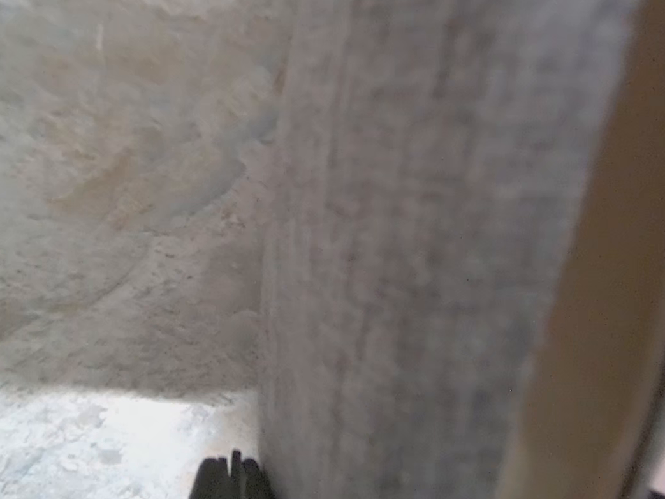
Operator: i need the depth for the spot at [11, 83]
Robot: Around 5.8 centimetres.
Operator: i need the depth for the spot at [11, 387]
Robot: Around 7.7 centimetres.
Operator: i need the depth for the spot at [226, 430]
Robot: Around 10.9 centimetres.
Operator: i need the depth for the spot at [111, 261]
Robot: Around 7.8 centimetres.
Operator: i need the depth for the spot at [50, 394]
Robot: Around 8.1 centimetres.
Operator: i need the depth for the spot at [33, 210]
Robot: Around 6.7 centimetres.
